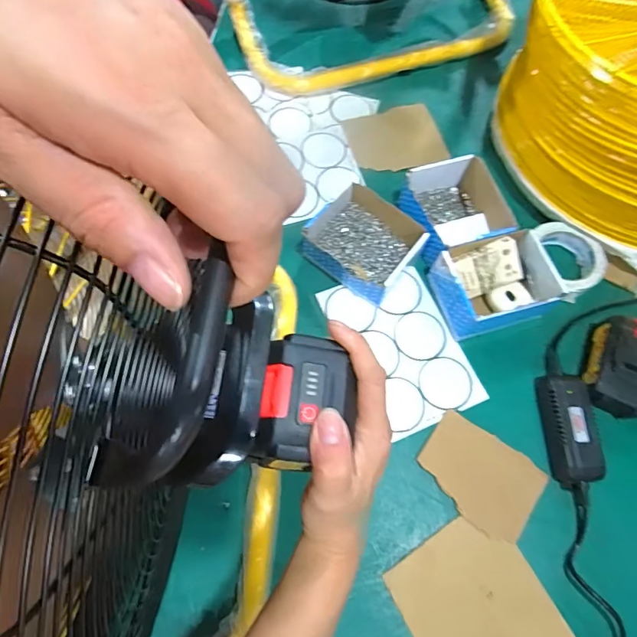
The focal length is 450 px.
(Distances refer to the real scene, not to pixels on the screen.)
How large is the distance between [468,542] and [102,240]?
529 millimetres

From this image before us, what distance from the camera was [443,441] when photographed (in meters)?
0.55

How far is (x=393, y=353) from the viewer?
589 mm

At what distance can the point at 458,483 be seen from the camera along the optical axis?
529 millimetres

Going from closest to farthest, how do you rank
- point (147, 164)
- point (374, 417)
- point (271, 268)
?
point (147, 164)
point (271, 268)
point (374, 417)

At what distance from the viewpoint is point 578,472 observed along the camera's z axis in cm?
51.7

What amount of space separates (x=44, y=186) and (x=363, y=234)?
539mm

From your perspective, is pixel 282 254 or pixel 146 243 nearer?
pixel 146 243

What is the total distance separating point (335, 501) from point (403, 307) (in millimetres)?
396

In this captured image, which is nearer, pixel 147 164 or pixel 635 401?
pixel 147 164

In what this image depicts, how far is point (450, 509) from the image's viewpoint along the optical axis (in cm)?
51.9

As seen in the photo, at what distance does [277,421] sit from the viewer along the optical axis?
0.25 metres

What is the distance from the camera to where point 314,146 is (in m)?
0.70

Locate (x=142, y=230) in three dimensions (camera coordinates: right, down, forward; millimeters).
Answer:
(-45, -22, 114)

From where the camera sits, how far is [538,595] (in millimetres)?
491

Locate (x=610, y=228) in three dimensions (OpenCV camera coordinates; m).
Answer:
(0.399, -0.123, 0.609)

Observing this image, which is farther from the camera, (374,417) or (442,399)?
(442,399)

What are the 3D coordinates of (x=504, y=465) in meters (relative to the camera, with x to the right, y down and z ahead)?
(0.224, 0.176, 0.537)

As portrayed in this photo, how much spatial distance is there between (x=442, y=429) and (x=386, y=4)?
0.75 metres

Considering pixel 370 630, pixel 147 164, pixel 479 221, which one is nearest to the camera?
pixel 147 164

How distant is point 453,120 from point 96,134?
75.2 centimetres

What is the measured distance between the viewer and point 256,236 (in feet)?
0.39

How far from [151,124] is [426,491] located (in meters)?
0.52
